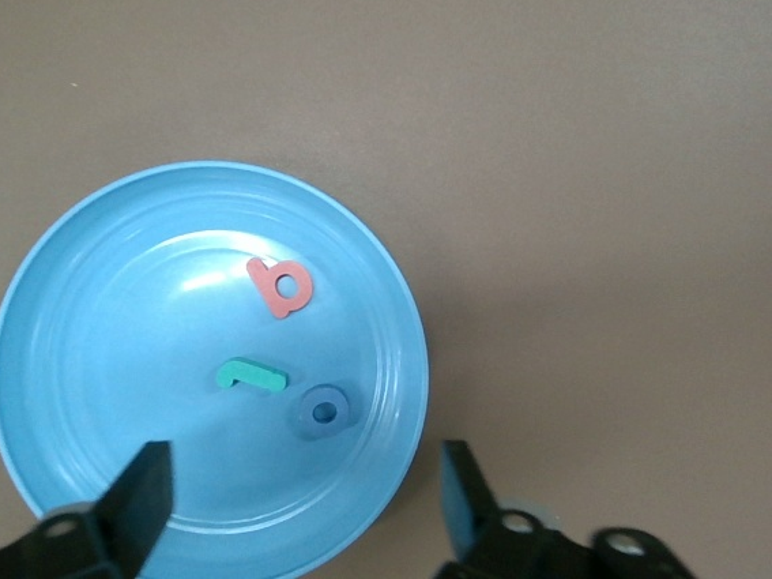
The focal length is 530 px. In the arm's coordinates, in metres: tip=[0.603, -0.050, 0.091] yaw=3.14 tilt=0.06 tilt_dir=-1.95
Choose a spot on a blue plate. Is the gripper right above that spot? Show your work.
Blue plate: pixel (138, 330)
Where the gripper would land: (315, 379)
Gap right in the picture ≈ -0.085 m
Gap up in the picture ≈ 0.026 m
Picture right, in the arm's axes = (cos(yaw), sin(yaw)) = (cos(3.14), sin(3.14)) = (-1.000, 0.002)
Picture up, in the arm's axes = (-sin(yaw), cos(yaw)) = (-0.002, -1.000)
Move = gap right * picture right + gap up * picture up = -0.085 * (-1.000, 0.002) + 0.026 * (-0.002, -1.000) = (0.085, -0.026) m
Target = tip + move = (0.603, -0.050) + (0.085, -0.026) = (0.688, -0.076) m
Length of the move = sqrt(0.085^2 + (-0.026)^2) = 0.089 m
Lined up (within 0.02 m)? 0.089 >= 0.02, so no
